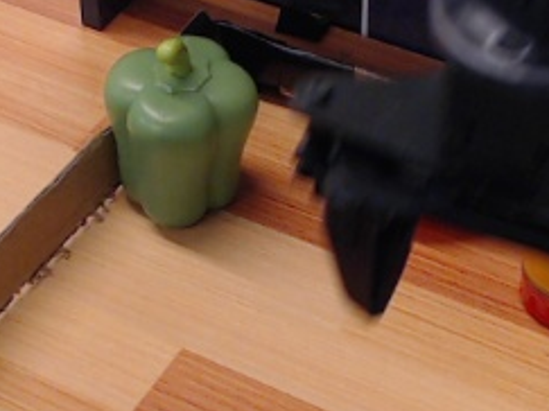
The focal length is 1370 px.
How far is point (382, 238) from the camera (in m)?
0.33
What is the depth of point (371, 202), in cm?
31.5
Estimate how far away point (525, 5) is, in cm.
24.5
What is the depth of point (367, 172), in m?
0.32
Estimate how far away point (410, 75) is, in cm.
31.3
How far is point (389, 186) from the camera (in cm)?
31.8
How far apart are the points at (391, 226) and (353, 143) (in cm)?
3.0
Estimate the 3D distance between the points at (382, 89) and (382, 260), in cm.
4.7
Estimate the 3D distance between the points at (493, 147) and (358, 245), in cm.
5.4
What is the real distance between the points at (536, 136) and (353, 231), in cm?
6.2
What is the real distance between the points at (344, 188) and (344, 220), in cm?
1.0
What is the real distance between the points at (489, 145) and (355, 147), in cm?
4.2
